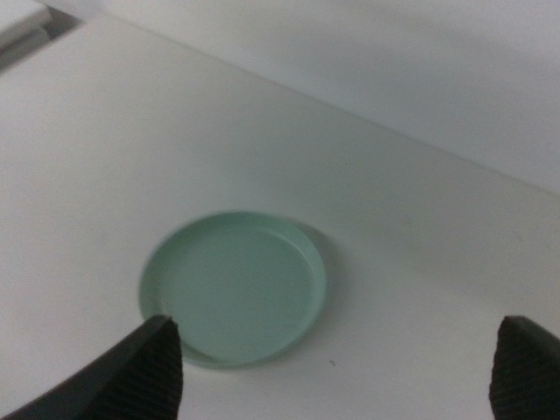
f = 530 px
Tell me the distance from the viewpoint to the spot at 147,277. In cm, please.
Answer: 55.4
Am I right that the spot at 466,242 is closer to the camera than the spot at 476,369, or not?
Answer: nope
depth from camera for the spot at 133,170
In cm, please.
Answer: 66.6
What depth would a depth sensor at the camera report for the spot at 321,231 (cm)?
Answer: 61.4
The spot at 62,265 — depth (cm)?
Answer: 58.3
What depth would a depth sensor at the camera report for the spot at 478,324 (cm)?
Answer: 53.9
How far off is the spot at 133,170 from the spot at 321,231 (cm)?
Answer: 24.6
